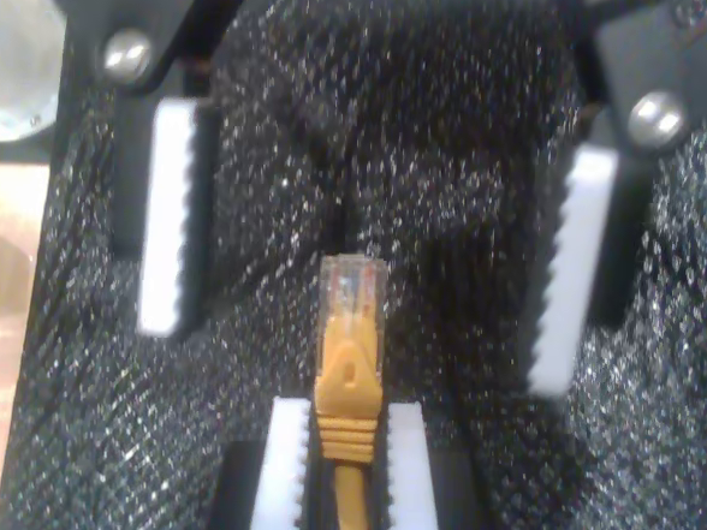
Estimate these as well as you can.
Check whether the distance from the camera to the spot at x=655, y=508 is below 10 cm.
nope
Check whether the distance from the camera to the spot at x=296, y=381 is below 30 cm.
nope
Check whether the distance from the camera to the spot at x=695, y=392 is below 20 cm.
nope
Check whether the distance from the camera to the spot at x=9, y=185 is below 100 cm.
yep
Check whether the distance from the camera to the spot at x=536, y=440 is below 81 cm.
yep
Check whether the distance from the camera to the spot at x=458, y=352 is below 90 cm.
yep
